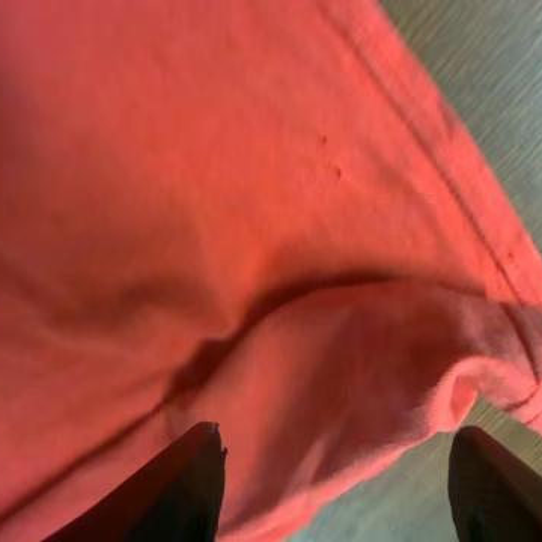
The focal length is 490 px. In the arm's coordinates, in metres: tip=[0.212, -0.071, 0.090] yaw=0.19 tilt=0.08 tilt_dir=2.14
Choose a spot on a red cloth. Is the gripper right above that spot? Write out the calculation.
Red cloth: pixel (191, 232)
Where the gripper would land: (344, 285)
Offset right in the picture ≈ -0.059 m
Offset up in the picture ≈ 0.014 m
Picture right, in the arm's axes = (cos(yaw), sin(yaw)) = (cos(0.19), sin(0.19)) = (0.982, 0.189)
Picture up, in the arm's axes = (-sin(yaw), cos(yaw)) = (-0.189, 0.982)
Move = offset right × picture right + offset up × picture up = -0.059 × (0.982, 0.189) + 0.014 × (-0.189, 0.982) = (-0.061, 0.003) m
Target = tip + move = (0.212, -0.071) + (-0.061, 0.003) = (0.151, -0.068) m
Length of the move = √((-0.061)² + 0.003²) = 0.061 m
Lined up (within 0.02 m)? 0.061 ≥ 0.02, so no
